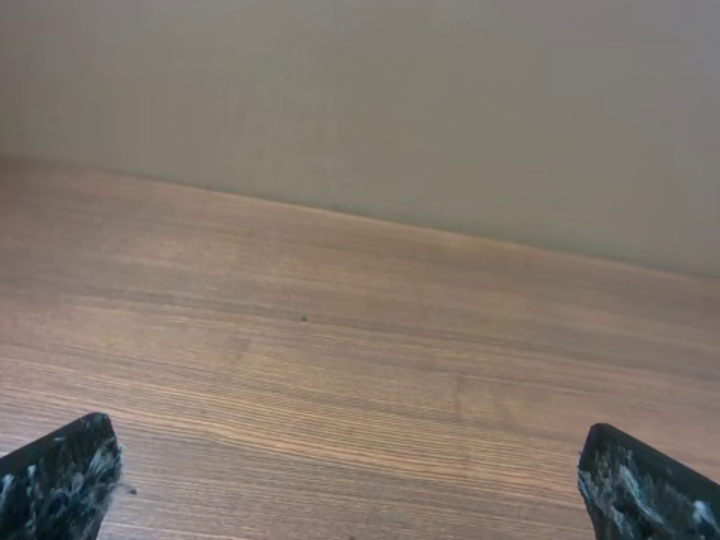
(1) How far away from the viewer does the plain beige wall seen at (399, 104) sit?
A. 22.5 inches B. 11.8 inches C. 42.8 inches
Solution: A. 22.5 inches
(2) Tell me how far into the scene point (669, 311) sits, measured from the camera.
A. 101.2 inches B. 35.7 inches C. 60.1 inches D. 21.2 inches
Solution: D. 21.2 inches
(3) camera distance: point (441, 197) less than point (356, 404)?
A. No B. Yes
Solution: A. No
(4) Would point (26, 125) be more than 43 inches from the camera in this shot?
A. Yes B. No
Solution: B. No
(5) What is the true 3D distance from point (356, 404) to the plain beige wall seen at (399, 104)?
A. 41.5 inches B. 14.6 inches C. 24.6 inches
Solution: B. 14.6 inches
(6) I need to know which is nearer the camera, point (425, 510) or point (42, 215).
A. point (42, 215) B. point (425, 510)
Solution: B. point (425, 510)
(7) depth of point (698, 137)
A. 22.3 inches B. 8.4 inches C. 13.7 inches
Solution: A. 22.3 inches
